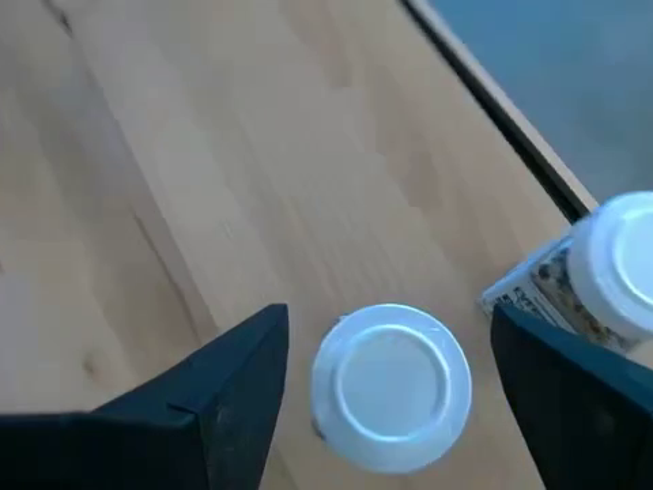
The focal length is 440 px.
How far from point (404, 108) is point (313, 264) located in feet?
0.37

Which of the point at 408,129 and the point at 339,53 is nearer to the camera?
the point at 408,129

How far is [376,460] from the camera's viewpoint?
4.59 inches

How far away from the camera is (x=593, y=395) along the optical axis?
0.07m

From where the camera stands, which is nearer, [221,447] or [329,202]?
[221,447]

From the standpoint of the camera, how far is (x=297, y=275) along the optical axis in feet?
0.80

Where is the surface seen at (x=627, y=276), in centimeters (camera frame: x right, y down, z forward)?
(9.1, 1.0, 12.7)

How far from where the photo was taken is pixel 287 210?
0.833ft

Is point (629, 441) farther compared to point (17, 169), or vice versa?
point (17, 169)

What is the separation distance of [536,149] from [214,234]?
8.33 inches

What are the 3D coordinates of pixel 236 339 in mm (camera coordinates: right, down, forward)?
(-17, 18, 85)

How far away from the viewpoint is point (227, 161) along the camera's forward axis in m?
0.27

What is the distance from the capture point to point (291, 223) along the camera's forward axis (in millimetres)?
251

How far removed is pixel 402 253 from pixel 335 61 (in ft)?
0.44

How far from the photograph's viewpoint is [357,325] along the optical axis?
0.417 ft

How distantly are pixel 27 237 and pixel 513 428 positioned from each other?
324mm

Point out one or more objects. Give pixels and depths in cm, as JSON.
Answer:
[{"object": "white-lidded jar", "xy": [393, 379], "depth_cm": 12.1}]

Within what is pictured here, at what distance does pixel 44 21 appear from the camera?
1.189ft
